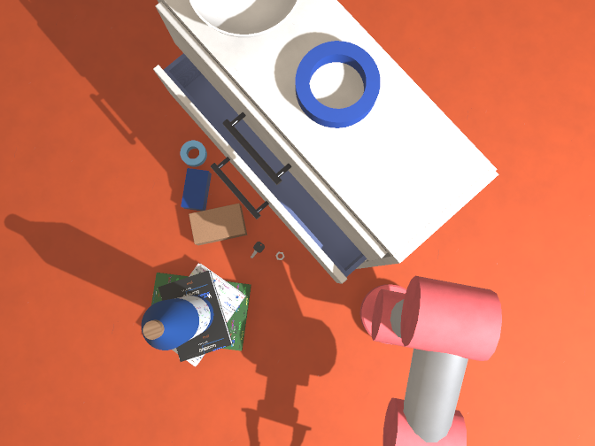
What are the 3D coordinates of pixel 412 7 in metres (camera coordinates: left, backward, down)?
(-0.298, -1.224, -0.561)

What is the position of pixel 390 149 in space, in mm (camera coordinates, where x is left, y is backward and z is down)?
(-126, -641, -99)

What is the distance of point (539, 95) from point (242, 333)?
0.953 meters

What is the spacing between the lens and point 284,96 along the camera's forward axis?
64.9cm

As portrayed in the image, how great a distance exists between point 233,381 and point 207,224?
380 mm

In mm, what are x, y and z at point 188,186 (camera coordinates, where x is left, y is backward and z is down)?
(264, -1134, -89)

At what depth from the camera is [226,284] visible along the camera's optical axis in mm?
1099

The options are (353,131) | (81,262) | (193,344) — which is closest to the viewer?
(353,131)

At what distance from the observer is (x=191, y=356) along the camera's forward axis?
1057 mm

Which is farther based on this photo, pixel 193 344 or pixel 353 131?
pixel 193 344

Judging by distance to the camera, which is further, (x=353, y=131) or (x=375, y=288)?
(x=375, y=288)

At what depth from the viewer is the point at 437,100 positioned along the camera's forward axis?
3.923ft

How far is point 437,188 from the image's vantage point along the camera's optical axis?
0.634 m

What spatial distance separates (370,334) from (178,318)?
0.480m

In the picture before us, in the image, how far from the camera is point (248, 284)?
1127mm

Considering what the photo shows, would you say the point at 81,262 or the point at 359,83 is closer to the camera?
the point at 359,83

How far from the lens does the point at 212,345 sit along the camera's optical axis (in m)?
1.060

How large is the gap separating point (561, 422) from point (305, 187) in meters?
0.883

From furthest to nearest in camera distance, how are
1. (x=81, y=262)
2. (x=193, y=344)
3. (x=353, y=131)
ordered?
(x=81, y=262) → (x=193, y=344) → (x=353, y=131)

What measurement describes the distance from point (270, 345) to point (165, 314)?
389 mm

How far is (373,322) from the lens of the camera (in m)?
0.993

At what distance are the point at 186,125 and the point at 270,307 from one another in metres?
0.504

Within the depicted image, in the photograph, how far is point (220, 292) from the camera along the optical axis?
109.7 centimetres
